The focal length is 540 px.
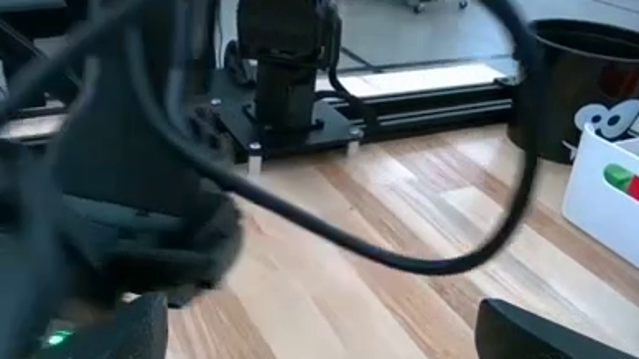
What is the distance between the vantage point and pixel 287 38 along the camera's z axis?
47.0 centimetres

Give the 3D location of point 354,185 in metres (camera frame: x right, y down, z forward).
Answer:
(0.031, 0.006, 0.502)

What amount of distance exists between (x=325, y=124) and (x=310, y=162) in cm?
4.8

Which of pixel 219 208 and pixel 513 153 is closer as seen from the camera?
pixel 219 208

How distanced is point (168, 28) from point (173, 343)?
0.202m

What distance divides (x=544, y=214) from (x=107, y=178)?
0.413m

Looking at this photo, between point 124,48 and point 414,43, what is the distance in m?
4.084

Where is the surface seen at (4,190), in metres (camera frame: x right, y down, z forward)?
(-0.071, 0.002, 0.114)

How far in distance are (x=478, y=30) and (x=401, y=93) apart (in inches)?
167.86

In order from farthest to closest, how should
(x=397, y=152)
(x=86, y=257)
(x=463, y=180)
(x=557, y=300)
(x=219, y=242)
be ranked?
(x=397, y=152), (x=463, y=180), (x=557, y=300), (x=219, y=242), (x=86, y=257)

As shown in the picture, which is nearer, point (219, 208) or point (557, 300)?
point (219, 208)

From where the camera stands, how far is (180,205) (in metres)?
0.192

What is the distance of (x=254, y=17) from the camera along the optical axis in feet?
1.523

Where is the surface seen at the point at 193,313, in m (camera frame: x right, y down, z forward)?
(-0.082, 0.087, 0.335)

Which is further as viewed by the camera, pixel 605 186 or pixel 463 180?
pixel 463 180

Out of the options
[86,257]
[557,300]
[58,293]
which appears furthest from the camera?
[557,300]

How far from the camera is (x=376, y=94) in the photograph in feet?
2.120

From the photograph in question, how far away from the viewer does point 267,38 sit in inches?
18.68

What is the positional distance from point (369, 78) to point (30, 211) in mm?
657

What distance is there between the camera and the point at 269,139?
0.512 meters

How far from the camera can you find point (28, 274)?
0.347 feet

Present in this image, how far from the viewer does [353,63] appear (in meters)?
3.541

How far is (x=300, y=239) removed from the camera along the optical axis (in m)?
0.418
